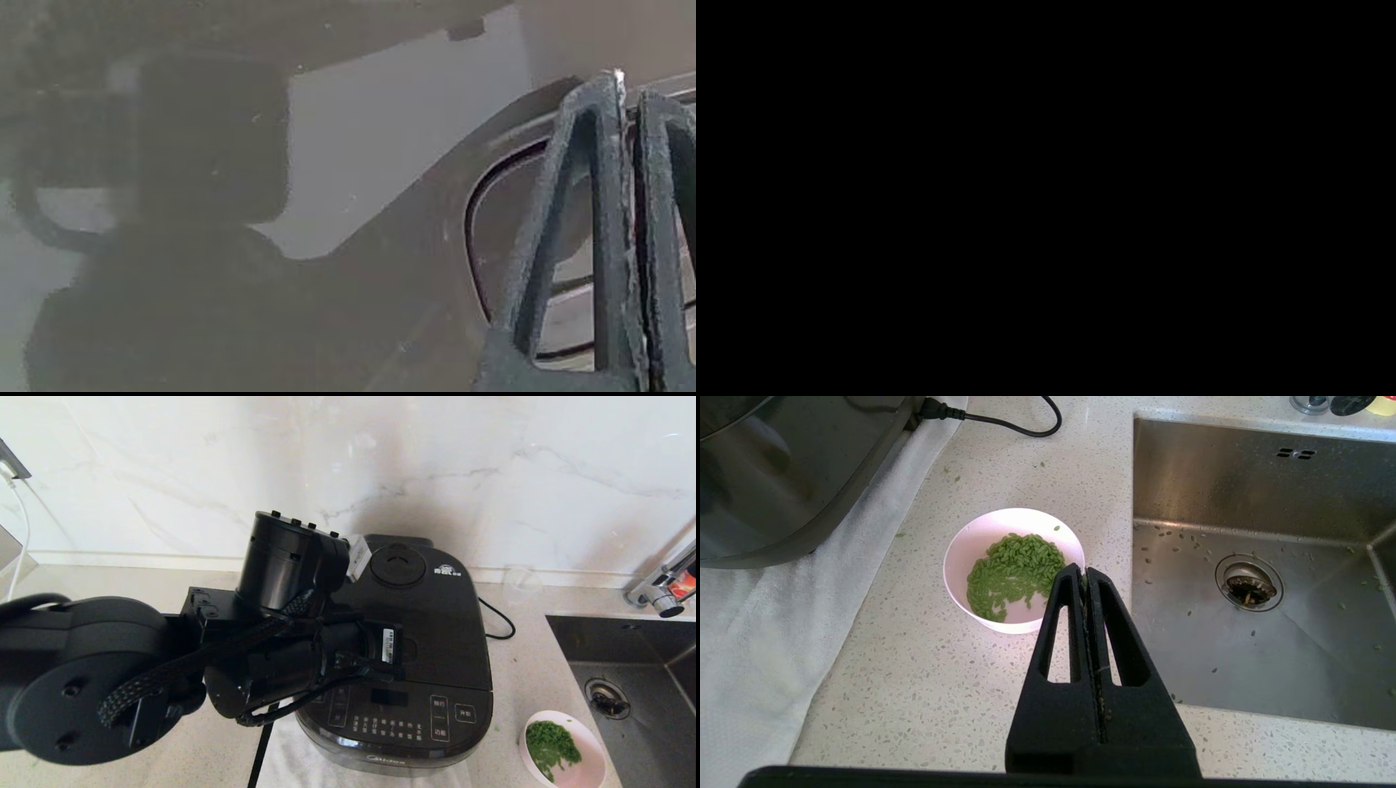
> Checking: how far is the spot at pixel 241,194 from my camera right now? (in centimetres)
16.4 cm
> What is the distance between the camera and the spot at pixel 226,218? (in centimetres)
16.4 cm
> What's the distance from my viewpoint to the spot at pixel 291,98? (in centimetres)
16.4 cm
> How far into the scene is the spot at pixel 116,161, counting from the camera? (in centimetres)
16.1 cm
> the camera and the spot at pixel 246,43 less than 8.7 cm apart?
no
